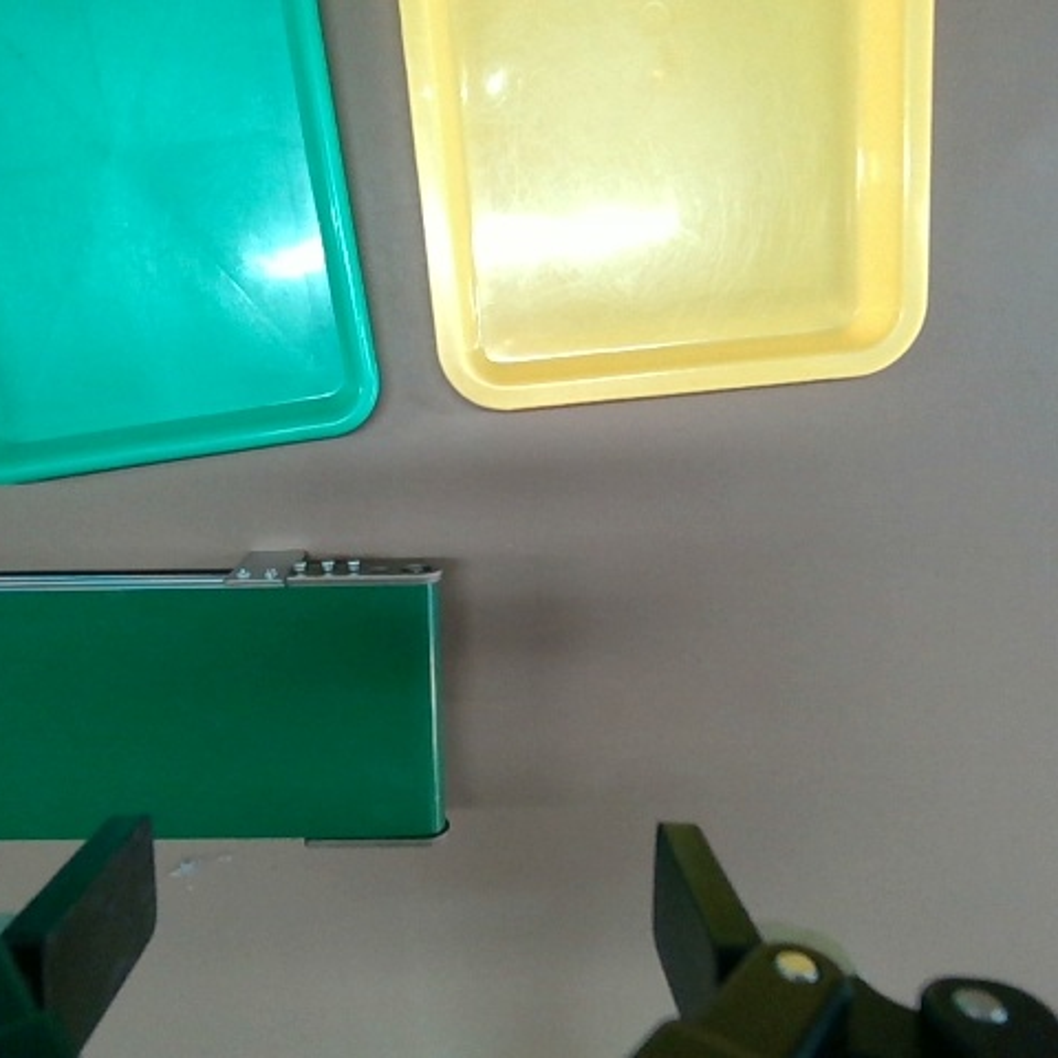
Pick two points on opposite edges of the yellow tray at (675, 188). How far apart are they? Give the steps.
Actual size ~ 26.6 cm
Edges: (424, 203), (926, 203)
Size in the image = 926 - 424 = 502 px
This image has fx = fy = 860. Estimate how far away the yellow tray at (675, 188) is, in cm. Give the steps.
Distance from the camera = focal length * actual size / size in the image = 860 * 26.6 / 502 = 45.6 cm
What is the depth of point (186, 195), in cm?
47.4
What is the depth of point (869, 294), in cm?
47.5
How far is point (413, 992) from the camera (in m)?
0.59
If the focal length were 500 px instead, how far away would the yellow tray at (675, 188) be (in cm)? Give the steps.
Distance from the camera = focal length * actual size / size in the image = 500 * 26.6 / 502 = 26.5 cm
